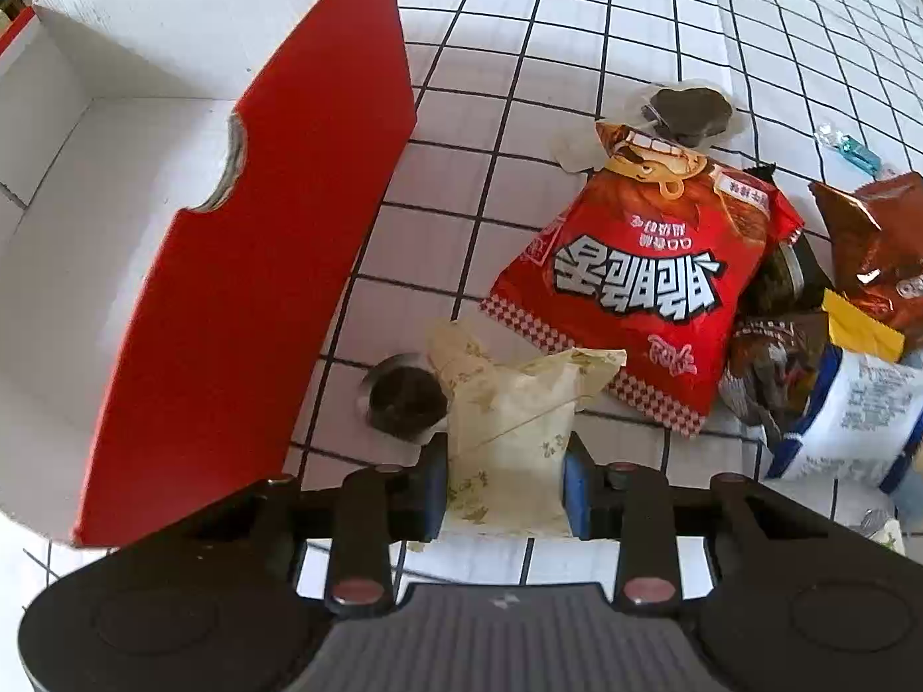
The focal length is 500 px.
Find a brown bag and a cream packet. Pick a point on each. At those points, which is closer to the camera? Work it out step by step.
Brown bag: at (887, 239), depth ≈ 18.2 cm
Cream packet: at (507, 416), depth ≈ 13.1 cm
Compare the depths: 13.1 < 18.2
Closer to the camera: cream packet
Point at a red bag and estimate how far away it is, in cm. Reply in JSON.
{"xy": [643, 266], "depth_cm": 17.8}
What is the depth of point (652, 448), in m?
0.19
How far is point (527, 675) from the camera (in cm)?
4.5
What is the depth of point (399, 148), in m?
0.22
